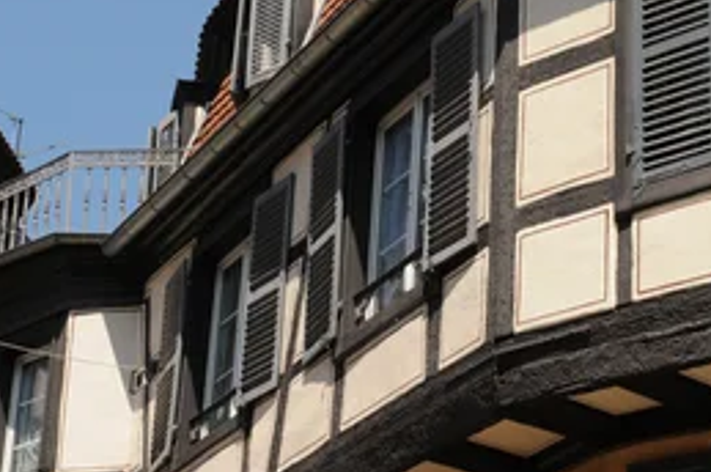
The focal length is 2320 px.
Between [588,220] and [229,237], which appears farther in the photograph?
[229,237]

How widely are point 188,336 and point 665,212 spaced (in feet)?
21.1

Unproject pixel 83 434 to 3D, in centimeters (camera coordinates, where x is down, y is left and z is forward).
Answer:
(160, 219, 1863)

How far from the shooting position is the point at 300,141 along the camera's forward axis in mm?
15701

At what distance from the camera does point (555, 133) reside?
1227 cm

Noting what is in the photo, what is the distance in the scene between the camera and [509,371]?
11832mm

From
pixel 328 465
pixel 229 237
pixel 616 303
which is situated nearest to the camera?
pixel 616 303

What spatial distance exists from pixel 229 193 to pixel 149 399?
190 centimetres

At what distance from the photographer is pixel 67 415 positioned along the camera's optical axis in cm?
1876

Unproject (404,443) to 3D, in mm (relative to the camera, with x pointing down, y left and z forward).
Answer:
(1138, -271, 12712)

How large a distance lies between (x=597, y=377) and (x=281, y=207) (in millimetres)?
4754

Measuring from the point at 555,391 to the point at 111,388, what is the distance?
7829 millimetres

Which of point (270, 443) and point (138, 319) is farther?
point (138, 319)

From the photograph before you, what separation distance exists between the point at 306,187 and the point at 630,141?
4.09 m

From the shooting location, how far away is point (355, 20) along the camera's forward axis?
47.2 ft

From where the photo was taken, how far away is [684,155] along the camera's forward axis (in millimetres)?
11587

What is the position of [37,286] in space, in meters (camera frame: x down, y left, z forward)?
(0.43, 2.71, 19.78)

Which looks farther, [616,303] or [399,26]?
[399,26]

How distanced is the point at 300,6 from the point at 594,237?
5.78 m

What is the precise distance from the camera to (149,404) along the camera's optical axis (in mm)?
17743

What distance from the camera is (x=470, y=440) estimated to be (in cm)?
1237

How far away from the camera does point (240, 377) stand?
617 inches

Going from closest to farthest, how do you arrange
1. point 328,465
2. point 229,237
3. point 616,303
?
point 616,303 → point 328,465 → point 229,237
